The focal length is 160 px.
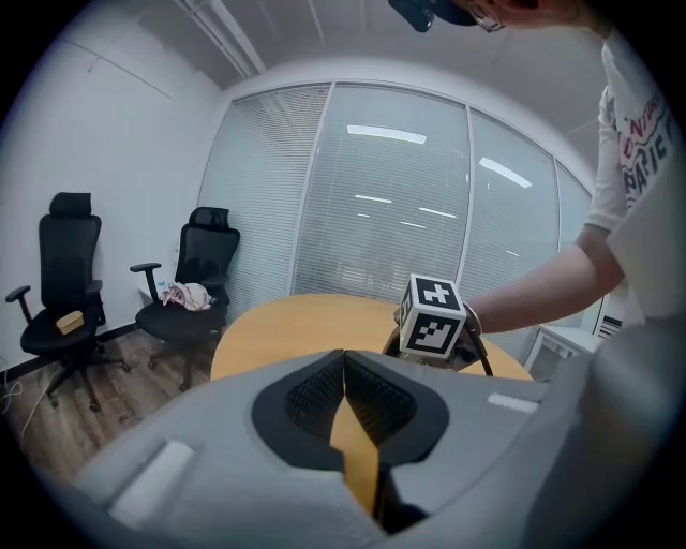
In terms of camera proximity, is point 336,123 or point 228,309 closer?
point 336,123

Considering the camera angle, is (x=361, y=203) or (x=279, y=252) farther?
(x=279, y=252)

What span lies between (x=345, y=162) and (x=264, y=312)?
1056mm

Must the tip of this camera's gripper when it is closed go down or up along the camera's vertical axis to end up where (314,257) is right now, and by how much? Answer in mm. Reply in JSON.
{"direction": "up", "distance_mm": 148}

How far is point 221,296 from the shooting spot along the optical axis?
3.376ft

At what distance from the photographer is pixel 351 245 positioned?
105.0 centimetres

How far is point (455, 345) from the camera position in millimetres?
199

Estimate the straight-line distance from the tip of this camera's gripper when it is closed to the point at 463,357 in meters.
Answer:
0.213

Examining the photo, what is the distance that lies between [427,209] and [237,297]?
5.264ft

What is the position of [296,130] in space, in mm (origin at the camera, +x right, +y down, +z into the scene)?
(-376, -1118, 1011)

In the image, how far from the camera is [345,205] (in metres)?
1.028

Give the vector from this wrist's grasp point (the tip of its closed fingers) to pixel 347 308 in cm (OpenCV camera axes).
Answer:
(1.0, 12.1, 64.8)

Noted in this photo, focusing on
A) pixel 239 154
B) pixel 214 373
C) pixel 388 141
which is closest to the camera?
pixel 214 373

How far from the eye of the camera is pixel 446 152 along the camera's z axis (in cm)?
88.4

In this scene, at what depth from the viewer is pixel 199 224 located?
1.011m

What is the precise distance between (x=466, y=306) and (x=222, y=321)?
1416 mm

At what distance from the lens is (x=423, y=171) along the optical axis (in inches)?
36.53

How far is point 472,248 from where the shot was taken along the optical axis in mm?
926

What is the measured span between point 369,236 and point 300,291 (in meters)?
0.610

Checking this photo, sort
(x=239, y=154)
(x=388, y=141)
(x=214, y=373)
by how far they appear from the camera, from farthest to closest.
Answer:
(x=239, y=154)
(x=388, y=141)
(x=214, y=373)

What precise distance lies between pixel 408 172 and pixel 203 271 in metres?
1.656

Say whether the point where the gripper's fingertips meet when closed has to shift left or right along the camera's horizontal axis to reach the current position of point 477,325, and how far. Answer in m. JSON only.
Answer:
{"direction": "right", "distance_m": 0.183}

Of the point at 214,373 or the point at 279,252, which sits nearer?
the point at 214,373

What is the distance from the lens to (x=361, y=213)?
1020 mm

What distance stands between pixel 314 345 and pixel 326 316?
8.23 inches

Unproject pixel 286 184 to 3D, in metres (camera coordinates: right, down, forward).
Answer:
(-0.420, -0.637, 1.071)

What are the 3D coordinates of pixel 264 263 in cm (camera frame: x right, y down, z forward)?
(-60.7, -6.4, 115.9)
